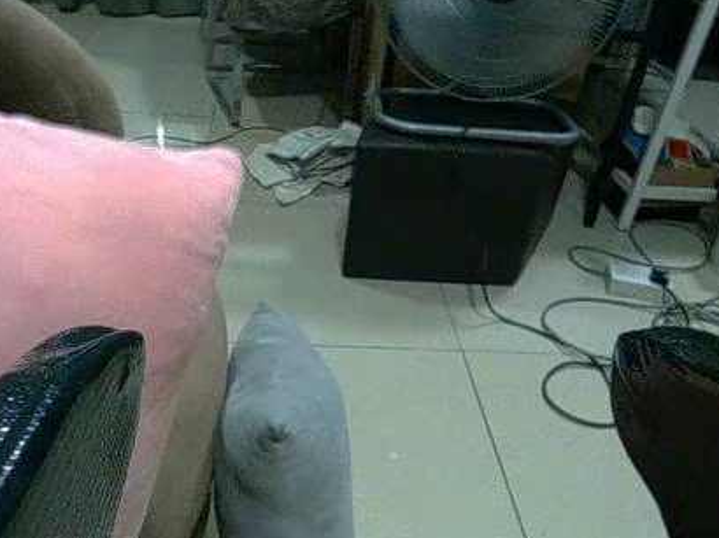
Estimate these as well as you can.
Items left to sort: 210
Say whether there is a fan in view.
Yes, there is a fan in view.

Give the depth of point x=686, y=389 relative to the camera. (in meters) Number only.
0.087

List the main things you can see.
I can see a pink pillow, a grey pillow, a black box-shaped object, a fan, a crumpled cloth, a power strip, cables and a shelf.

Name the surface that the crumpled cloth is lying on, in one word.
Floor

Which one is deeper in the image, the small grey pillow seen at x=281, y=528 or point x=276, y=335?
point x=276, y=335

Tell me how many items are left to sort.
There are 210 items left to sort.

